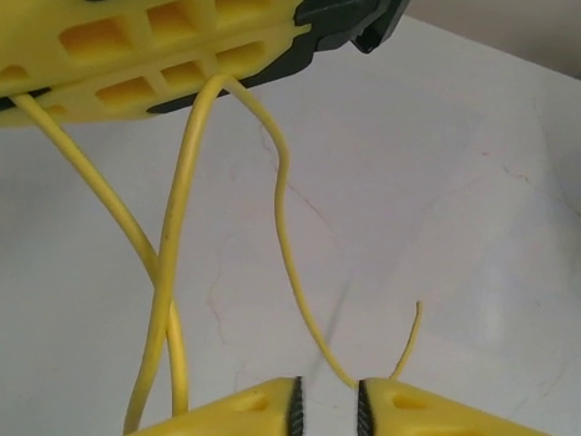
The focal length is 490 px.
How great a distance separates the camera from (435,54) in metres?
0.507

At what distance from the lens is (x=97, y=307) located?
293mm

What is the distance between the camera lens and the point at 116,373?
0.894 feet

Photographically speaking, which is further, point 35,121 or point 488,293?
point 488,293

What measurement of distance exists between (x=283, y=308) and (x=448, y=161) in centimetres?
20.2

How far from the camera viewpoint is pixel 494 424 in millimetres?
69

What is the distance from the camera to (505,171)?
415 mm

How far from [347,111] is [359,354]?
0.222m

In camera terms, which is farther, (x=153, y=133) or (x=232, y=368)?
(x=153, y=133)

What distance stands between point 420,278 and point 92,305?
0.211 meters

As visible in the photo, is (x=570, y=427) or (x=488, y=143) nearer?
(x=570, y=427)

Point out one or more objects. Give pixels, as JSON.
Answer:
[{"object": "yellow wire", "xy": [283, 222]}]

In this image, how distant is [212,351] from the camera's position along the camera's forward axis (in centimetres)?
28.6

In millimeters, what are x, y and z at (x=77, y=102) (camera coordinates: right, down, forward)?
(-39, -21, 92)

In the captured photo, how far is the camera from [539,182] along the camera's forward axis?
1.355ft

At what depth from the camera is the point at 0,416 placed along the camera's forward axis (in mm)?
252

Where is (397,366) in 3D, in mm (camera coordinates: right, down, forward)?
(65, 91, 295)

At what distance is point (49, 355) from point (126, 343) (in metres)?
0.040
